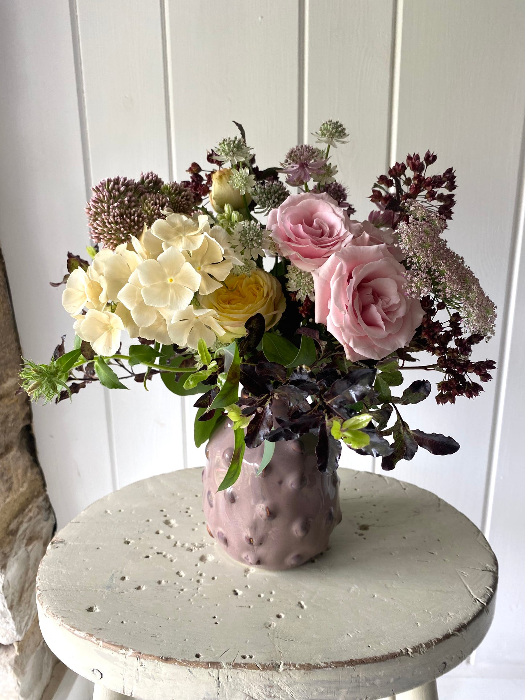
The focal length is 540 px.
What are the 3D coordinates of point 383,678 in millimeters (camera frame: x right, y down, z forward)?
(110, 301, 495)

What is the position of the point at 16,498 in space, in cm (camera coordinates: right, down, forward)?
(-45, 27, 100)

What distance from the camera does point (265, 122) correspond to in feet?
2.97

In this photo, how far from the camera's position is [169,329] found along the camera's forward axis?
480 mm

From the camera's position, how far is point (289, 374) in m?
0.56

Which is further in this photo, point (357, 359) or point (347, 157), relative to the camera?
point (347, 157)

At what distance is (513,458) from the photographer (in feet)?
3.38

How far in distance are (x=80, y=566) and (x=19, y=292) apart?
0.57m

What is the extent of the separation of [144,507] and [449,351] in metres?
0.49

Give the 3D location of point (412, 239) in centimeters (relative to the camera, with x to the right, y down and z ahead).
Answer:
(13, -10, 47)

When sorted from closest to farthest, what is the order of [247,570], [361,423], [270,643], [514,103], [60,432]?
1. [361,423]
2. [270,643]
3. [247,570]
4. [514,103]
5. [60,432]

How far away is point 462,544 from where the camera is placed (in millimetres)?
676

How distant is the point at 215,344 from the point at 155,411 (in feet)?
1.84

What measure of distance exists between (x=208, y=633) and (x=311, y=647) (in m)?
0.10

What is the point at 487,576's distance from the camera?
619mm

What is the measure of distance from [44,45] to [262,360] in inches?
28.3

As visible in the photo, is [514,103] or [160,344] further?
[514,103]

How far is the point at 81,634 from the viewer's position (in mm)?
529

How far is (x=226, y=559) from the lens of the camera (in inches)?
26.0

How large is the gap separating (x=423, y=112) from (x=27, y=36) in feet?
2.16

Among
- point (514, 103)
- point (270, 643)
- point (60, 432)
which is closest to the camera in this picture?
point (270, 643)

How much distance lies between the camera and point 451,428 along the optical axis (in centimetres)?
102

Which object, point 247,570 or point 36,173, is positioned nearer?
point 247,570
